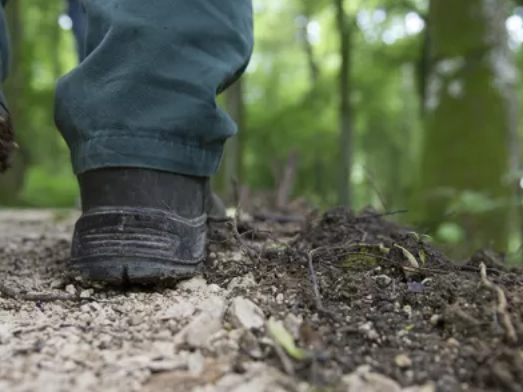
Q1. What is the depth value of the twig at (x=22, y=295) (m)? Reply in plain English.
A1. Maybe 0.463m.

Q2. I'm wondering how far the hiking boot at (x=140, y=226) is from the twig at (x=22, y=295). Give it in m. Reply in plain English.
A2. They're about 0.087m apart.

Q3. How far is it from the surface at (x=115, y=80) over to the boot sole at (x=128, y=252) (m)? Reply in plain English.
A3. The distance is about 0.109m.

Q4. What's the z-distance of the boot sole at (x=128, y=252) from the camera (m)? Reply in plain English.
A4. About 0.456m from the camera.

Q5. Estimate the camera's range to the surface at (x=146, y=280). Give it in m. Reply in plain English.
A5. That's 0.463m.

